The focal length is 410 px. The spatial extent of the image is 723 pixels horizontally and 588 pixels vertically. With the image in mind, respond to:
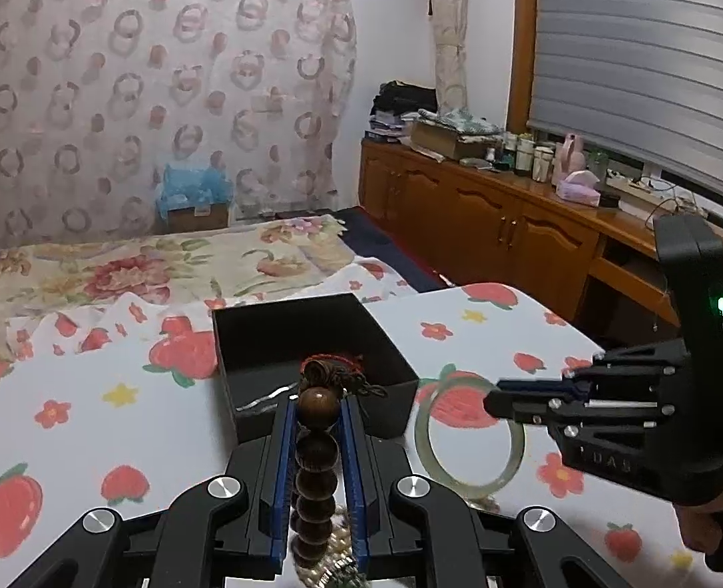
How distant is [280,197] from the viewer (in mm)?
2197

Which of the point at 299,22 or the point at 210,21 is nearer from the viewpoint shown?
the point at 210,21

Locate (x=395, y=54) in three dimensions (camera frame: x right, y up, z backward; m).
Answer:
(0.237, 1.427, -2.151)

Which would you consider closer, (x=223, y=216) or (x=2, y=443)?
(x=2, y=443)

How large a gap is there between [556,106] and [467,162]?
597 mm

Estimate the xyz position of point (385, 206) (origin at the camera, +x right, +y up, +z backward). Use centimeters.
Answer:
(14.3, 49.6, -230.2)

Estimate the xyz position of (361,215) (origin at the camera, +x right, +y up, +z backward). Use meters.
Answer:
(0.001, 0.310, -1.600)

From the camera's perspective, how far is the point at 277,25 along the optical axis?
5.814 ft

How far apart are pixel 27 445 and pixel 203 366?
0.177 metres

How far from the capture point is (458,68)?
197.3cm

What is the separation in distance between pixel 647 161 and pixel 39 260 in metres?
2.333

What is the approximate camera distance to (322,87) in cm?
202.6

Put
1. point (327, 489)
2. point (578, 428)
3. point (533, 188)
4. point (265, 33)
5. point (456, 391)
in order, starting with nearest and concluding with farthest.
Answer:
point (327, 489) → point (578, 428) → point (456, 391) → point (533, 188) → point (265, 33)

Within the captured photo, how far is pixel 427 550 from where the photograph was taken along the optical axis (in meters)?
0.060

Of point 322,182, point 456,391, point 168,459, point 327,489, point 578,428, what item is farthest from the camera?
point 322,182

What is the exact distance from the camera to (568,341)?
0.447 metres

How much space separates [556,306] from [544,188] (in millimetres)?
501

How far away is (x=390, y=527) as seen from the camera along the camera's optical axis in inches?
2.72

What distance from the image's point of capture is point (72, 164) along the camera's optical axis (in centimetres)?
156.1

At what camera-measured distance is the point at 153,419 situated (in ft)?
0.924

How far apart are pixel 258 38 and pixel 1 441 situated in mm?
2126

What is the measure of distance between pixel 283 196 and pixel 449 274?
39.27 inches

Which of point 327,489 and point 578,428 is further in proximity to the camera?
point 578,428
